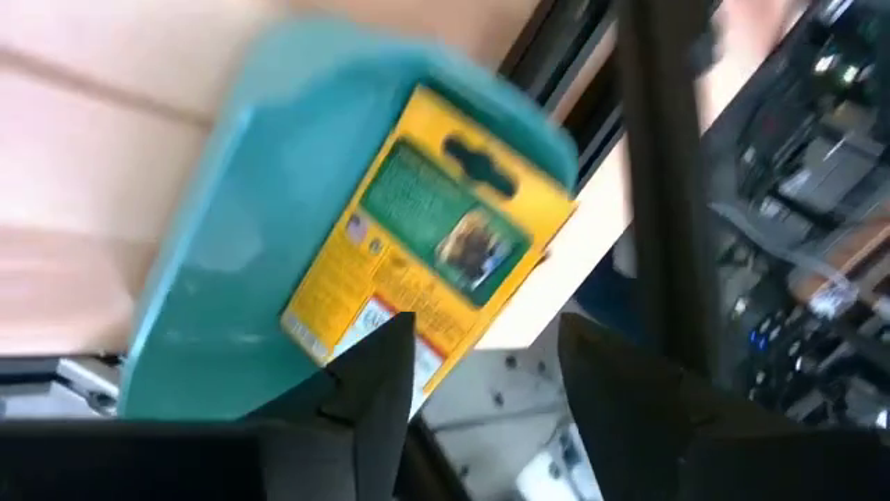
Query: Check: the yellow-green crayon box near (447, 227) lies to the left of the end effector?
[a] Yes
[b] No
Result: a
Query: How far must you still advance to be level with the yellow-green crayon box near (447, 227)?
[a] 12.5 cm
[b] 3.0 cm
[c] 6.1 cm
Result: c
